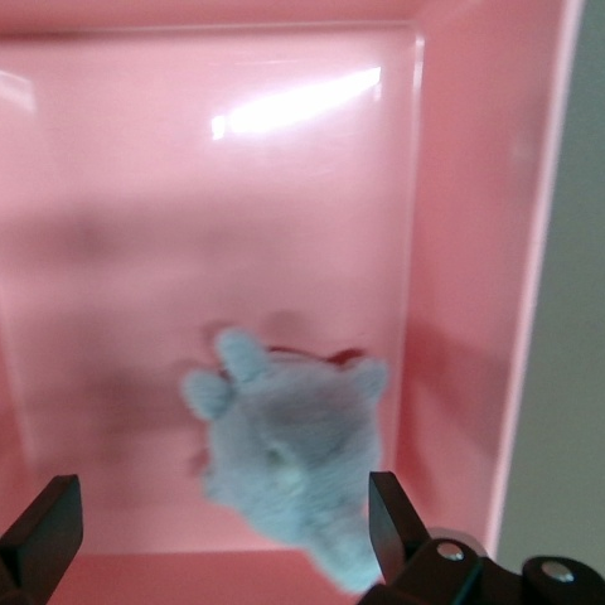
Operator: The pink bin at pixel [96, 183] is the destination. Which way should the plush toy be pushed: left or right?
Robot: Left.
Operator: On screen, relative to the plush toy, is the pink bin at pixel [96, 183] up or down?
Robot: Up.
